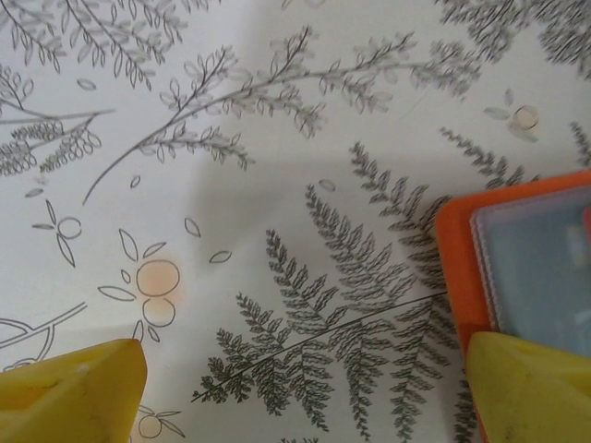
fingers to the card holder near (x=532, y=244) how far
[centimeters] Answer in JSON.
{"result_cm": 6.9}
